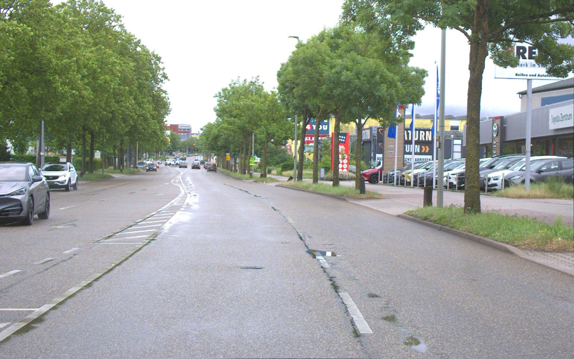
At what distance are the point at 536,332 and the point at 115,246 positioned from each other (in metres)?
11.6

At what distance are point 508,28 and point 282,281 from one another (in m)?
13.3

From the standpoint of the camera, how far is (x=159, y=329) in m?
9.94

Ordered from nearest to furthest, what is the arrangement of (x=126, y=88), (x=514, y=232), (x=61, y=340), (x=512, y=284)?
(x=61, y=340)
(x=512, y=284)
(x=514, y=232)
(x=126, y=88)

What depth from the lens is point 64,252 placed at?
18289 mm

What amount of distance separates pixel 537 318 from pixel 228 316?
3245 millimetres

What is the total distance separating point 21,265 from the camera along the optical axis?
15960 millimetres

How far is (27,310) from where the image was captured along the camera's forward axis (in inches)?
441

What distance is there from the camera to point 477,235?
21.2 meters

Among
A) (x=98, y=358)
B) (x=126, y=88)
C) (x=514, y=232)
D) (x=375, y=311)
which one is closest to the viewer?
(x=98, y=358)

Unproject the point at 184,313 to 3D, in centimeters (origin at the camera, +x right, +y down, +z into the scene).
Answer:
(-107, 145, 1091)

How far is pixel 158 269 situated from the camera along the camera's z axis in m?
15.4

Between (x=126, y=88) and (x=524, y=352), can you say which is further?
(x=126, y=88)

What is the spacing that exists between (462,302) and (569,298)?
1.51 meters

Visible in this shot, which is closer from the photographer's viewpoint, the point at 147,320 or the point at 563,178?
the point at 147,320

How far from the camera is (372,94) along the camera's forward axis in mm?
41614

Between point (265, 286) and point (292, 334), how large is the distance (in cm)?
370

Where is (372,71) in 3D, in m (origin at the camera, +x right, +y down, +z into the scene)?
(3.54, -4.18, 41.48)

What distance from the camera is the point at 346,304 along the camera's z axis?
1153 centimetres

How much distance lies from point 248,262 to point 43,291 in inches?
179

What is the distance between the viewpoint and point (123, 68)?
239ft

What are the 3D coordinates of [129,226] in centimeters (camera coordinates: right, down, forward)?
(-391, 126, 2571)

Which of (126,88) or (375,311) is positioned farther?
(126,88)
